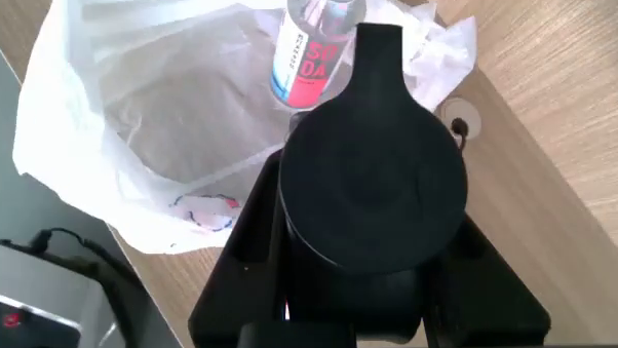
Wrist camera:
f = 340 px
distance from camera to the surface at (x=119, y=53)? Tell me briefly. The surface at (x=119, y=53) sits about 12.4 in away.
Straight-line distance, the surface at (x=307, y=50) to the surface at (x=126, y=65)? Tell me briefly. roughly 7.7 in
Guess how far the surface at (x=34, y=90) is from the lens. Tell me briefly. I'd estimate 9.0 in.
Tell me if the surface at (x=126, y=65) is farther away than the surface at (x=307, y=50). yes
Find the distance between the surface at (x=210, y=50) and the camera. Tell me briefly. 14.0 in, roughly.
